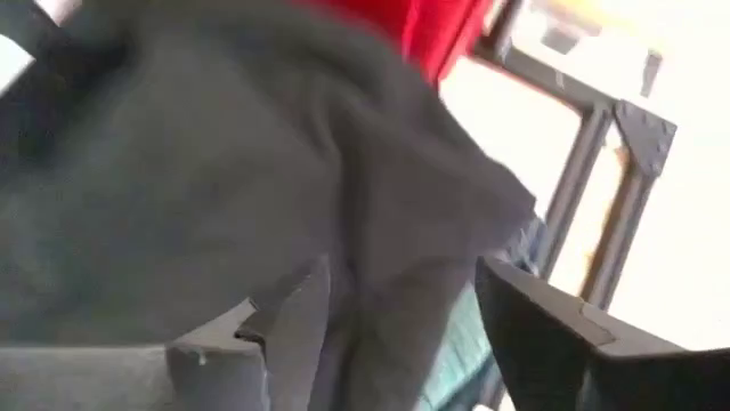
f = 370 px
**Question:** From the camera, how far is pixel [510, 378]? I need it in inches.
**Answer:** 3.3 in or so.

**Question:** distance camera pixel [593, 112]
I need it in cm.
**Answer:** It's about 37.5 cm away.

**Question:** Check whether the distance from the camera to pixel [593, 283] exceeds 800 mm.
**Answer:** no

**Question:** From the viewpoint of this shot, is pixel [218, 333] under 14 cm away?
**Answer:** yes

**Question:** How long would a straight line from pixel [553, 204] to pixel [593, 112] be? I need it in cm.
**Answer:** About 11.2 cm apart.

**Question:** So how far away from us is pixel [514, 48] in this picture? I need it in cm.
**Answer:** Depth: 37.6 cm.

